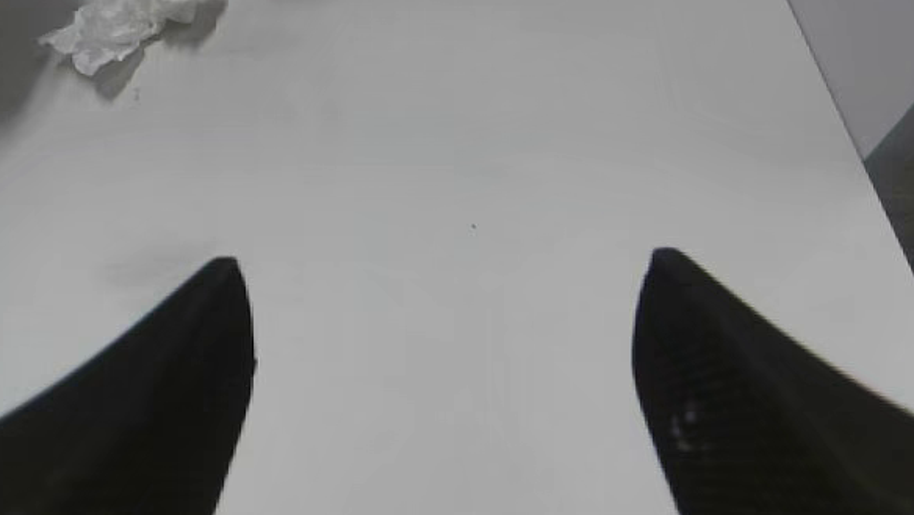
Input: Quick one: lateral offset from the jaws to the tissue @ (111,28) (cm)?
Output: left: 18.0cm
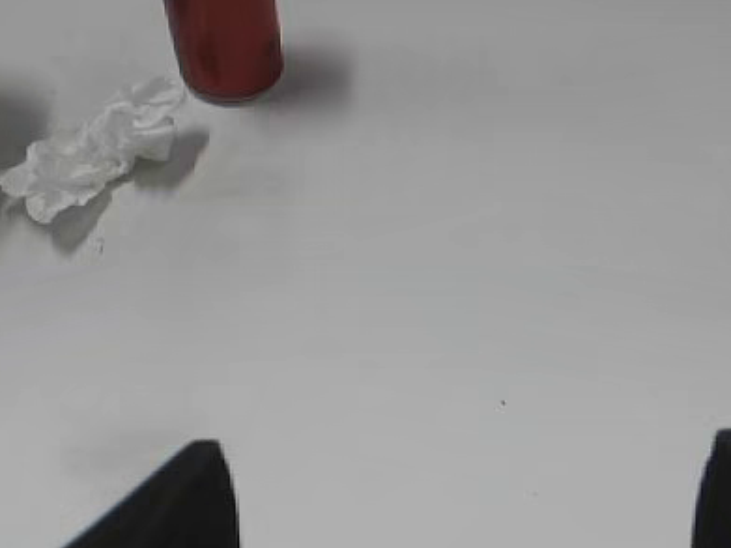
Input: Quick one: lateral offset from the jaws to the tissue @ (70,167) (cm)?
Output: left: 18.1cm
